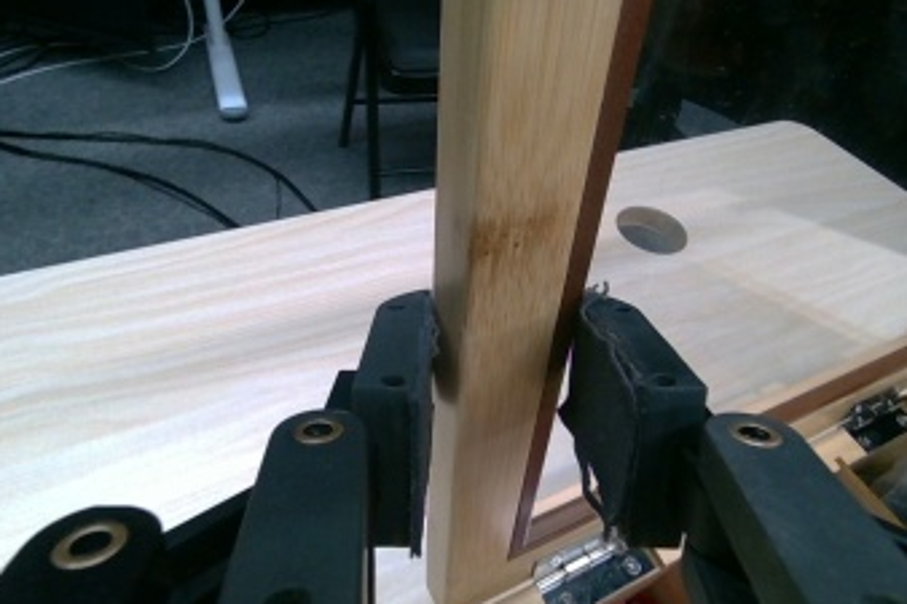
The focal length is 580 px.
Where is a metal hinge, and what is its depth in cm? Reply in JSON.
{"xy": [597, 565], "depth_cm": 16.9}
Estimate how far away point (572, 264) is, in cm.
8.8
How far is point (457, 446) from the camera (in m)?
0.103
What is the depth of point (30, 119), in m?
1.408
